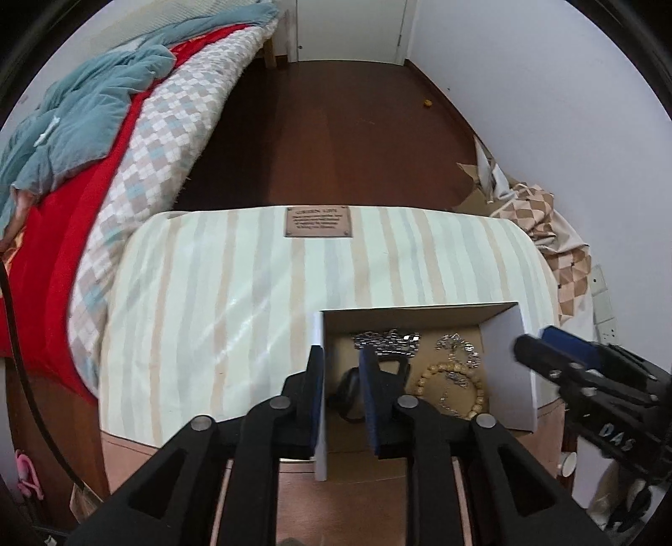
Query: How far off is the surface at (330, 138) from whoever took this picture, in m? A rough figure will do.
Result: 1.01 metres
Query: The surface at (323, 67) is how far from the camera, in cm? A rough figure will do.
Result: 139 centimetres
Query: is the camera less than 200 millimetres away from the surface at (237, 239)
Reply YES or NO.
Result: NO
